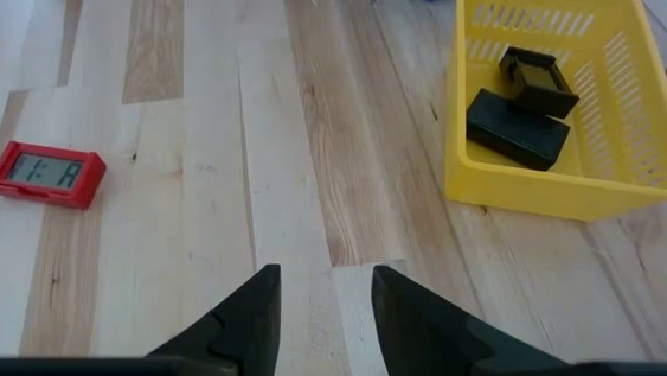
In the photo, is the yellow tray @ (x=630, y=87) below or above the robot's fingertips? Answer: Above.
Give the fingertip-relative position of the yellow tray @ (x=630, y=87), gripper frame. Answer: Right 190 mm; up 48 mm; forward 143 mm.
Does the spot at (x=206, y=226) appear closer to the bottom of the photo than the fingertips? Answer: No.
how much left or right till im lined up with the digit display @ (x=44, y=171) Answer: Left 171 mm.
